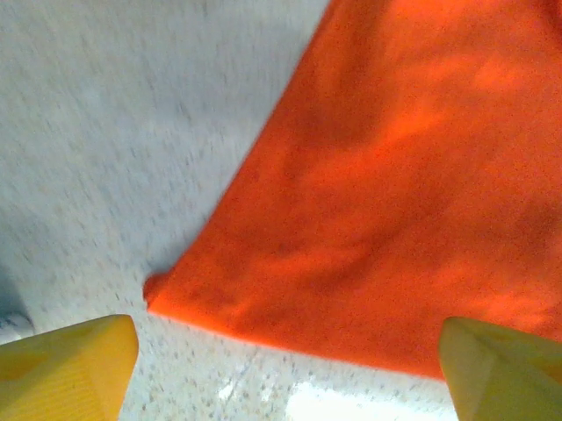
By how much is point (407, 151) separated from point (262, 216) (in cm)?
10.8

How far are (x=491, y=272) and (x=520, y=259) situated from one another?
0.019m

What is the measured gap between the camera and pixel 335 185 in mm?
235

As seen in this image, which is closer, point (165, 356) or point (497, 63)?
point (497, 63)

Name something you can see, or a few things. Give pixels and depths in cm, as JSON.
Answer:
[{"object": "orange shirt", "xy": [394, 192], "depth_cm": 22.8}]

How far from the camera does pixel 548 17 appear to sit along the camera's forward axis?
21.6 centimetres

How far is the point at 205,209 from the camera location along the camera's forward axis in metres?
0.252

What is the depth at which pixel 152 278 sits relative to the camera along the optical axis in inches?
9.93

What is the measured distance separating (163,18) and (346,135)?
16.9 cm

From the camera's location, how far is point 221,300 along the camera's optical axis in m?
0.246

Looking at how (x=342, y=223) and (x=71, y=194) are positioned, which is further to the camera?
(x=71, y=194)

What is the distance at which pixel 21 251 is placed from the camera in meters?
0.277

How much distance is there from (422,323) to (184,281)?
0.167 m

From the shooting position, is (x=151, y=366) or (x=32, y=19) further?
(x=32, y=19)

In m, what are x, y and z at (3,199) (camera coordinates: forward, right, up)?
(0.281, -0.231, 0.009)

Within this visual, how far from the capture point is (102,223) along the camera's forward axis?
0.266m

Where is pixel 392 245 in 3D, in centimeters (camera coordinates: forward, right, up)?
(22.8, 7.5, -2.3)

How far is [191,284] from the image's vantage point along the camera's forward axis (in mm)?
249
